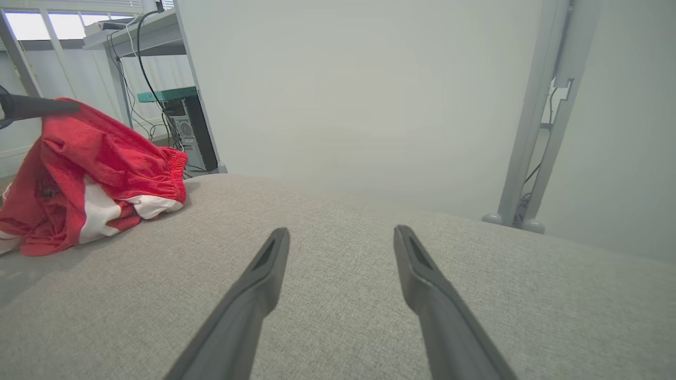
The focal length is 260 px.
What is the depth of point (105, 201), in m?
0.298
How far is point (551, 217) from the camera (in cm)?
49.3
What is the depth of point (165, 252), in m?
0.265
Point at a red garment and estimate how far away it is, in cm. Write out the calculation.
Location: (97, 180)
Endpoints: (66, 115), (103, 236)
Size in the image = √((103 − 66)² + (236 − 115)²) = 127 px
Real size ≈ 14.6 cm
Distance = focal length × real size / size in the image = 260 × 14.6 / 127 = 29.9 cm
